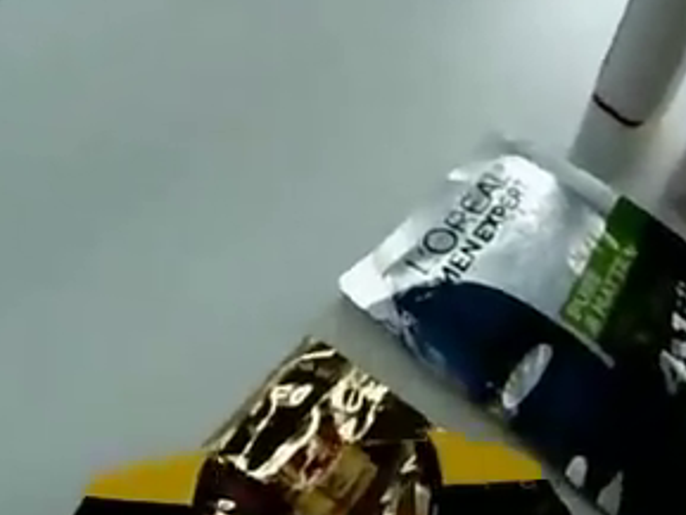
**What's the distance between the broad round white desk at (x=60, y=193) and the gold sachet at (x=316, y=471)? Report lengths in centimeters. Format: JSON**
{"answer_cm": 14.5}

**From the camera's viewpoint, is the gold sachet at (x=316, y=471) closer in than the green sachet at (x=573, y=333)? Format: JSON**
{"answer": true}

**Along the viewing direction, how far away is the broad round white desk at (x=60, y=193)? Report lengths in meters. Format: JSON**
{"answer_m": 0.179}

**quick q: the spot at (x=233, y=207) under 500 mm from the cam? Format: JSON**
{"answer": true}

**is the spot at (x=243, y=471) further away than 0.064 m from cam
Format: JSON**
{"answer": true}

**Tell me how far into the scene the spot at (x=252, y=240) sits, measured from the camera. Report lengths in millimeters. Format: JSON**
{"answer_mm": 173}

